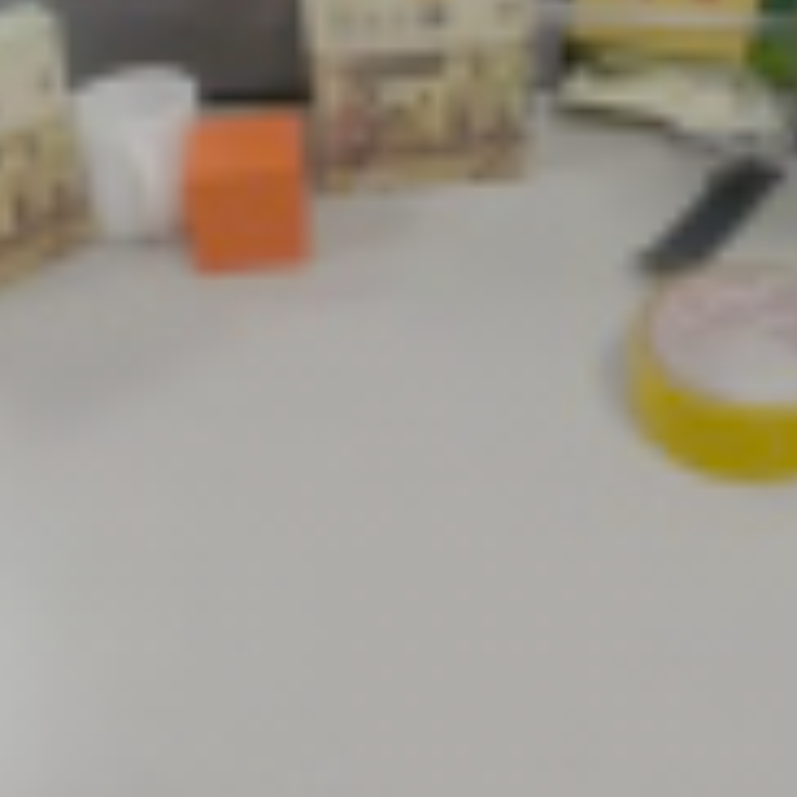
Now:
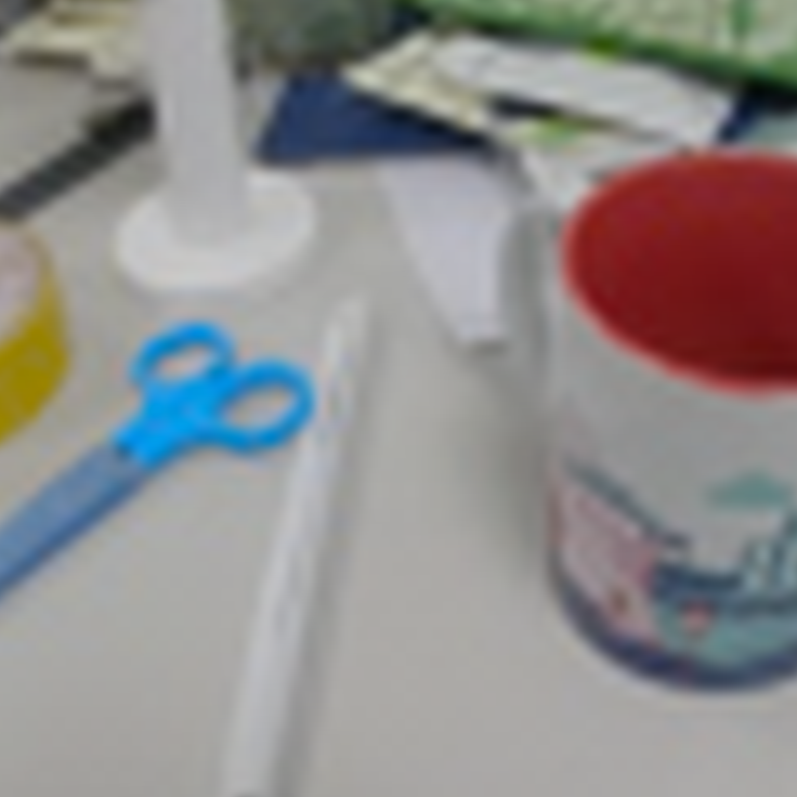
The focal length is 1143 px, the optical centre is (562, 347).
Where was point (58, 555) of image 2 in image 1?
out of view
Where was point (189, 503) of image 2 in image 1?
out of view
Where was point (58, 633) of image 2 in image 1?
out of view
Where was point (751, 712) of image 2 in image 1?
out of view
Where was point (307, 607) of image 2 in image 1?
out of view
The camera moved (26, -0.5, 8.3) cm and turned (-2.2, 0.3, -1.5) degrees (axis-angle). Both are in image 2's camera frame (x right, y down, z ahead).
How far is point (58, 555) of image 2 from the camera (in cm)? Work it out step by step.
Same point in image 1: out of view, so can't triangulate
Depth by eye ≈ 27.5 cm
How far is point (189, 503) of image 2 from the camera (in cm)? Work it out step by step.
Same point in image 1: out of view, so can't triangulate
Depth by eye ≈ 29.1 cm
